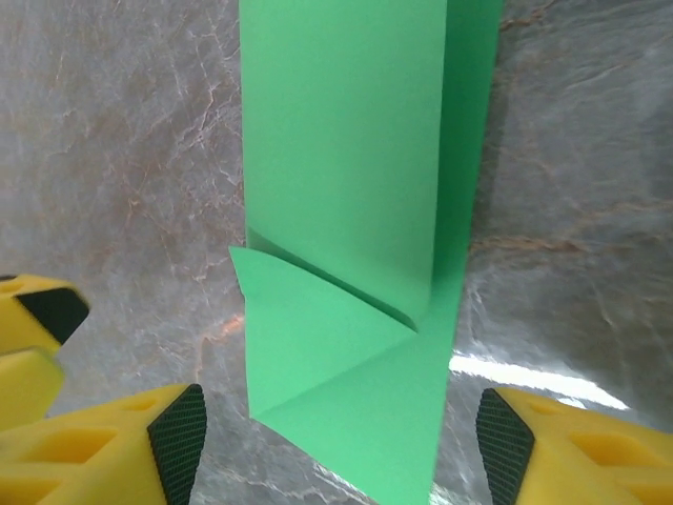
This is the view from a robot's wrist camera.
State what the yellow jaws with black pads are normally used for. Gripping and picking up objects
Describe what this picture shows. A folded piece of green paper lies on a shiny grey marbled surface, with yellow gripper fingers with black pads at the edges of the view.
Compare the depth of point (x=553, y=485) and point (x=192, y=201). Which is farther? Point (x=192, y=201)
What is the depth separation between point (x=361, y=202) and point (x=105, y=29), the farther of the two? 91 mm
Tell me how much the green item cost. Can't tell from the photo
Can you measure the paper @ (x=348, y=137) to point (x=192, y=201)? 102 mm
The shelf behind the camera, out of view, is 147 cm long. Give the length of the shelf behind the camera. The shelf behind the camera is 147 cm long.
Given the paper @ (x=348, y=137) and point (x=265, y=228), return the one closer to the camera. The paper @ (x=348, y=137)
